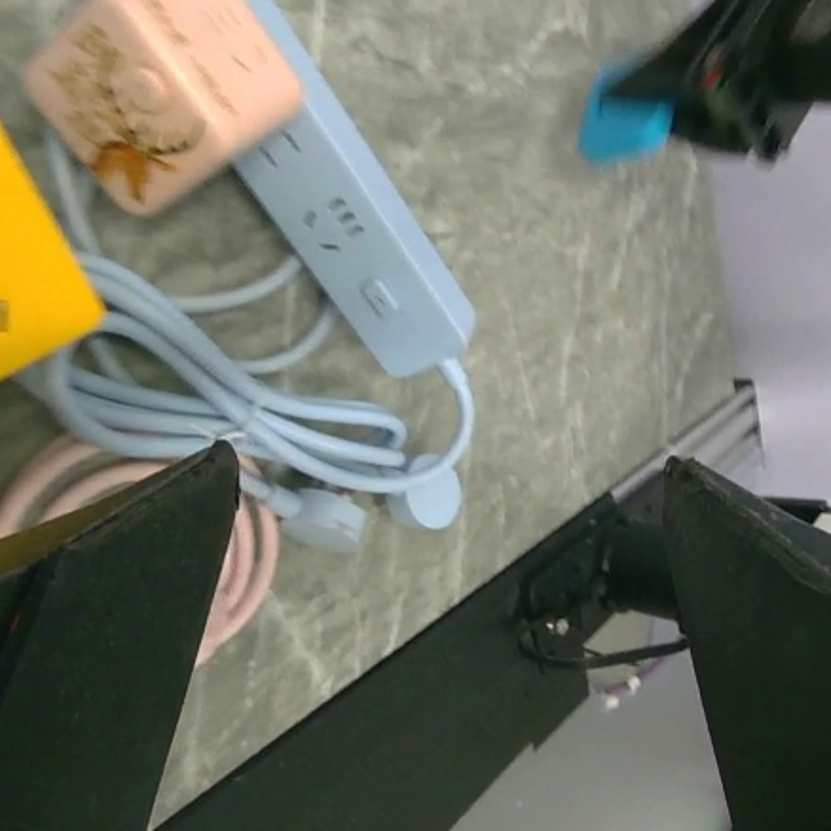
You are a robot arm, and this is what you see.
After trading the spots of the pink plug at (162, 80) and the light blue power strip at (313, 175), which way would the pink plug have moved in the picture, right or left?
a) right b) left
Answer: a
Pulling a string tight with the pink plug as the anchor and the light blue power strip as the far end, which way does it stretch in the image, right or left?
a) right b) left
Answer: a
